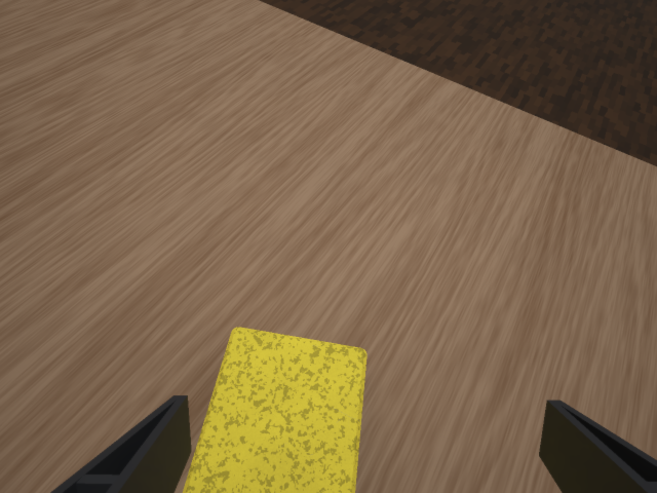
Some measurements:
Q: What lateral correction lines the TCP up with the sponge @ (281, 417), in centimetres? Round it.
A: 3 centimetres left
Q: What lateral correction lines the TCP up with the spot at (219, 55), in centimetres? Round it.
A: 11 centimetres left
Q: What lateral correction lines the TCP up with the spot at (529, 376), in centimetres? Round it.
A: 10 centimetres right
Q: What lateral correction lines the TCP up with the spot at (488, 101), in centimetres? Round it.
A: 14 centimetres right
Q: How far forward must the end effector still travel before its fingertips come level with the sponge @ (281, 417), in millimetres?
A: 67 millimetres
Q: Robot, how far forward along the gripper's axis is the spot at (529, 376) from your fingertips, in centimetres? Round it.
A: 11 centimetres
